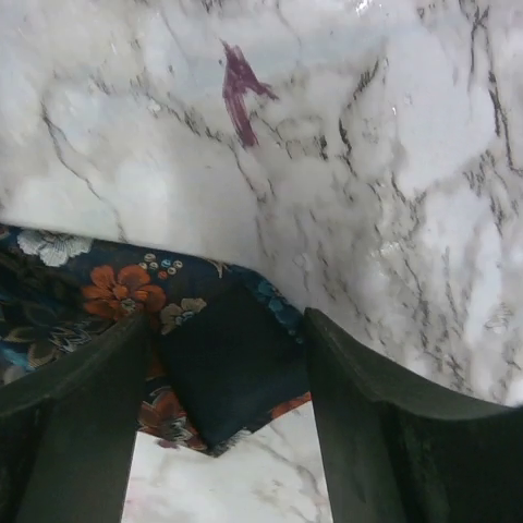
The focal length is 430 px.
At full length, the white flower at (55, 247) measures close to 0.023 m.
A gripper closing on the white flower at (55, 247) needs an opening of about 0.012 m.
